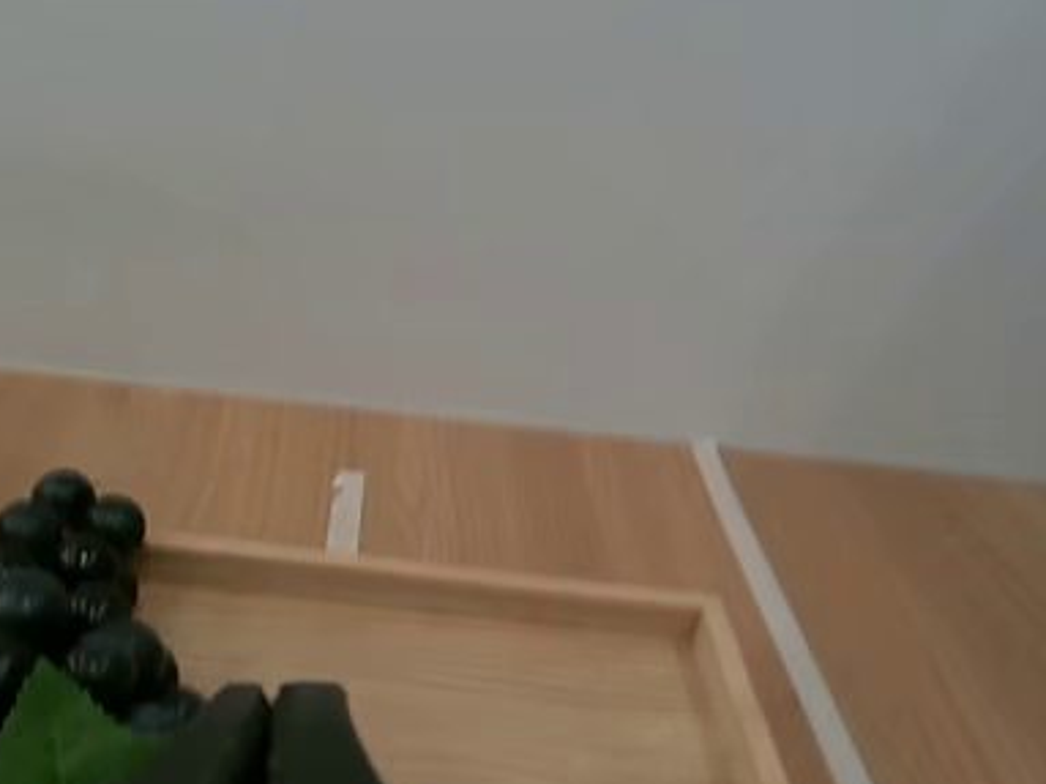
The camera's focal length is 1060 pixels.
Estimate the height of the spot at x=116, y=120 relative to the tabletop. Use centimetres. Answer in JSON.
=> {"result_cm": 12.3}
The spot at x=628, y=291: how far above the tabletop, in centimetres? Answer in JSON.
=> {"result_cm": 7.3}
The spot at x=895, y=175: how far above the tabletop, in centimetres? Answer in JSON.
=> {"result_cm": 13.8}
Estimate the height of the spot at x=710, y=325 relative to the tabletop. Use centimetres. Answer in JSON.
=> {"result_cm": 6.1}
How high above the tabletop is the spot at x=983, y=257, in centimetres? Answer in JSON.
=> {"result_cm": 10.7}
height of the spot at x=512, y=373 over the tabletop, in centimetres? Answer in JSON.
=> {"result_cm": 2.6}
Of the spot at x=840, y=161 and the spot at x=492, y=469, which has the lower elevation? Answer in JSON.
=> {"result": "spot at x=492, y=469"}
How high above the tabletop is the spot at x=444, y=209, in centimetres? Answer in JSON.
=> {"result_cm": 10.0}
